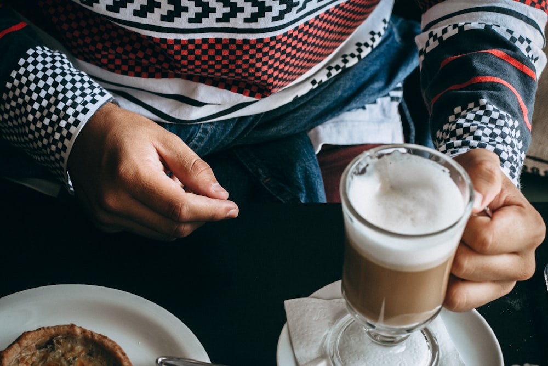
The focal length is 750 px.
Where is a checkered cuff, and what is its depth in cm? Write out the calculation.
Pixel: (484, 135)
Edge pixels: (448, 121), (525, 152)
Size in the image = √((525 - 448)² + (152 - 121)²) = 83 px
Physical size ≈ 6.7 cm
Depth = focal length × physical size / size in the image = 750 × 6.7 / 83 = 60.5 cm
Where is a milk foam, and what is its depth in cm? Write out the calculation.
Pixel: (405, 210)
Edge pixels: (371, 158), (439, 262)
Size in the image = √((439 - 371)² + (262 - 158)²) = 124 px
Physical size ≈ 7.5 cm
Depth = focal length × physical size / size in the image = 750 × 7.5 / 124 = 45.4 cm
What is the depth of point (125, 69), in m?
0.683
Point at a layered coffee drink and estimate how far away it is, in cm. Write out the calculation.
Pixel: (399, 237)
Edge pixels: (390, 328), (409, 153)
Size in the image = √((409 - 390)² + (328 - 153)²) = 176 px
Physical size ≈ 10.8 cm
Depth = focal length × physical size / size in the image = 750 × 10.8 / 176 = 46.0 cm
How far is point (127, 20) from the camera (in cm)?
62.4
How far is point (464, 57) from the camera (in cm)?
65.1
